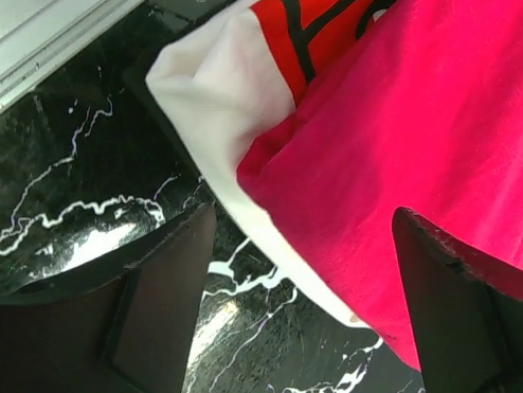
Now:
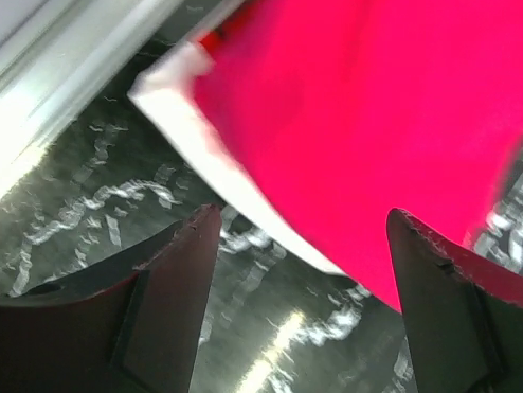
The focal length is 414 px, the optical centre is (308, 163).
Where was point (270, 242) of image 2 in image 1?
[280, 281]
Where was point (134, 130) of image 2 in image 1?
[124, 118]
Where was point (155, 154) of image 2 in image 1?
[151, 158]
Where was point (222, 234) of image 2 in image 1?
[226, 271]
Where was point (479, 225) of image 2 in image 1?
out of view
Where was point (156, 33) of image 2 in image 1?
out of view
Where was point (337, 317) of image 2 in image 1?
[346, 376]
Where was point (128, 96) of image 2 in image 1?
[122, 67]
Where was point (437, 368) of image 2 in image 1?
on the gripper
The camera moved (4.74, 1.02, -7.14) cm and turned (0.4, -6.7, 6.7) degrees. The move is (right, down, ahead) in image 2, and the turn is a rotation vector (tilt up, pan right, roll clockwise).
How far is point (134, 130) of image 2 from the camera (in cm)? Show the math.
In image 1: (124, 118)
Lens distortion: small
Corrected for the turn = (124, 118) rotated by (-0.4, 6.7, -6.7) degrees = (176, 141)
Parallax in x = 176 - 134 = 42 px
Pixels from centre = 176 - 308 = -132 px
Depth = (focal length × move right - pixels from centre × move ahead) / parallax = (414 × 4.74 - (-132) × (-7.14)) / 42 = (1962.36 - 942.48) / 42 = 1019.88 / 42 = 24.3 cm
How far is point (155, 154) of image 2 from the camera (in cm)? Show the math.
In image 1: (151, 158)
Lens distortion: small
Corrected for the turn = (151, 158) rotated by (-0.4, 6.7, -6.7) degrees = (205, 176)
Parallax in x = 205 - 155 = 50 px
Pixels from centre = 205 - 308 = -103 px
Depth = (focal length × move right - pixels from centre × move ahead) / parallax = (414 × 4.74 - (-103) × (-7.14)) / 50 = (1962.36 - 735.42) / 50 = 1226.94 / 50 = 24.5 cm
